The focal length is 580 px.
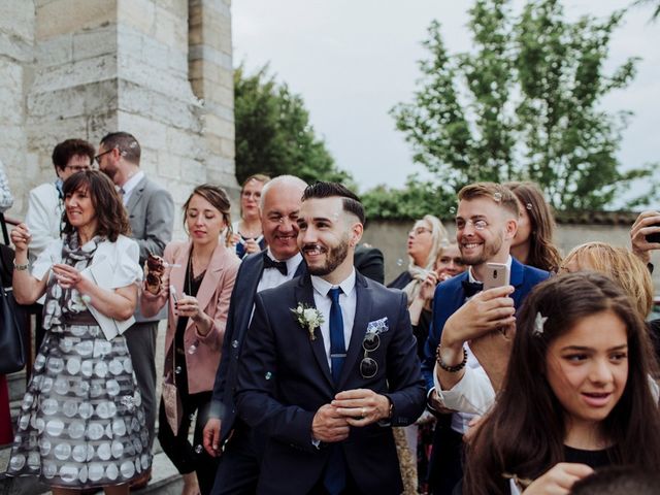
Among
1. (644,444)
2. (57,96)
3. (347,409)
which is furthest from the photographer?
(57,96)

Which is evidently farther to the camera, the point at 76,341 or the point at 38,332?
the point at 38,332

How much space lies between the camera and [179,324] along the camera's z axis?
3.80 metres

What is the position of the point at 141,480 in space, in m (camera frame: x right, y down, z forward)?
(-1.33, 1.65, 4.12)

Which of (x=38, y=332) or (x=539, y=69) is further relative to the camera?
(x=539, y=69)

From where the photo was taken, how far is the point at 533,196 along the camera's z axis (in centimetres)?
351

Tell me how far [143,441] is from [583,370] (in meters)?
2.81

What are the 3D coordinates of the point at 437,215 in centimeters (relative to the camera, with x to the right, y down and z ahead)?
(313, -94, 1691)

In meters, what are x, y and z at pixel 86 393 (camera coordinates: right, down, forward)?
(-1.41, 0.84, 3.36)

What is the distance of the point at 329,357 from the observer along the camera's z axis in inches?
99.3

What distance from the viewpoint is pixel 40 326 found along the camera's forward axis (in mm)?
4328

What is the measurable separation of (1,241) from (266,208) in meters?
3.25

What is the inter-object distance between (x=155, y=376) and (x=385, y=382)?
2411 millimetres

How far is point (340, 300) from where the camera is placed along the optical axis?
2660 millimetres

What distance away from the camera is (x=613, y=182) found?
1834cm

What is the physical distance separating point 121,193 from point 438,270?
2.68m

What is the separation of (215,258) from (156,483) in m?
1.80

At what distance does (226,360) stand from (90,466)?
1.01 meters

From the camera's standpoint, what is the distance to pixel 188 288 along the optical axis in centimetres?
388

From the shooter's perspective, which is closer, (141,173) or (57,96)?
(141,173)

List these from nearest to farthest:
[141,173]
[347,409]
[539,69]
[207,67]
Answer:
[347,409] → [141,173] → [207,67] → [539,69]

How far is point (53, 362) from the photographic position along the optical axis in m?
3.41

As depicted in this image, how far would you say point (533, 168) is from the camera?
1808 centimetres
